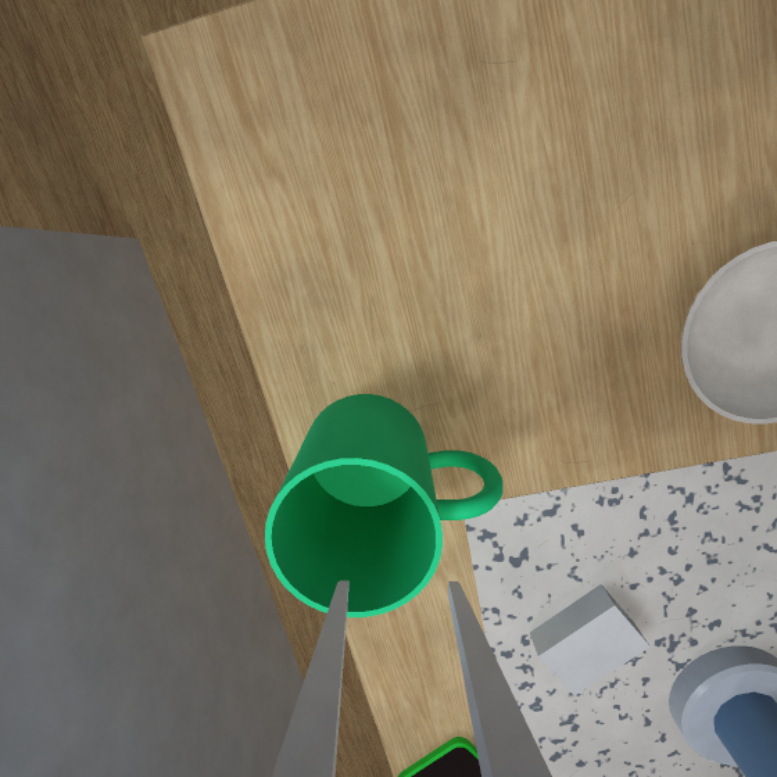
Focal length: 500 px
From the end effector fingertips to the block it is 9.0 inches.
Compared with the fingertips, the mug sits off to the side by 0.6 inches to the left.
The arm's lateral step to align the jaws with the bowl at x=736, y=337 is 8.4 inches to the right.
Aiming the tool tip at the spot at x=253, y=24 without moving forward requires 2.9 inches to the left and 8.9 inches up.
